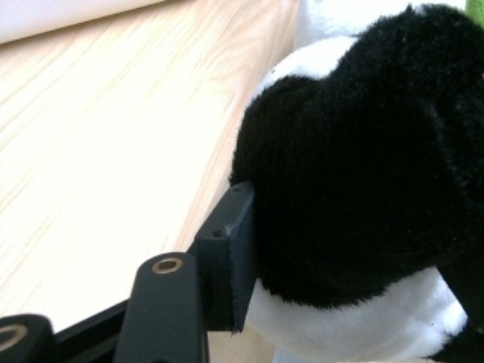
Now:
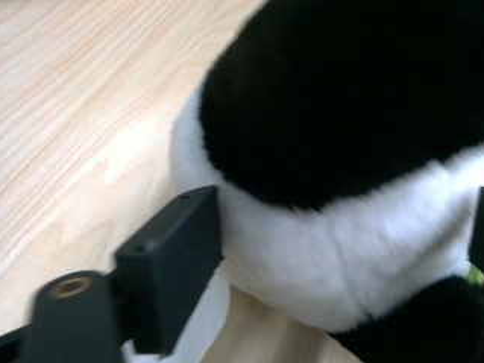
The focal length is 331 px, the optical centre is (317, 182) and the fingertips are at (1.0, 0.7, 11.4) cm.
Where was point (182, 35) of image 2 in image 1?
[201, 55]
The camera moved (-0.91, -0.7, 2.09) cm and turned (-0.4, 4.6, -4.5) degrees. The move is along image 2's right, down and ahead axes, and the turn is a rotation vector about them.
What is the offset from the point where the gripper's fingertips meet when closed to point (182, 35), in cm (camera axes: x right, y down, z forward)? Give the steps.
Match in image 1: (201, 55)
Lens distortion: small
Without the rotation = (201, 55) rotated by (0.4, -4.6, 4.5) degrees = (181, 38)
Parallax in y = 38 − 35 = 3 px, too small to triangulate
Depth by eye ≈ 23.9 cm
Right of the camera = (x − centre x) × depth ÷ focal length = (182 − 317) × 23.9 ÷ 331 = -9.7 cm
Down from the camera = (y − centre y) × depth ÷ focal length = (35 − 182) × 23.9 ÷ 331 = -10.6 cm
Offset = (right, down, depth) − fingertips = (-9.7, -10.6, 23.9) − (1.0, 0.7, 11.4) = (-10.7, -11.3, 12.5) cm
Between the fingers? no
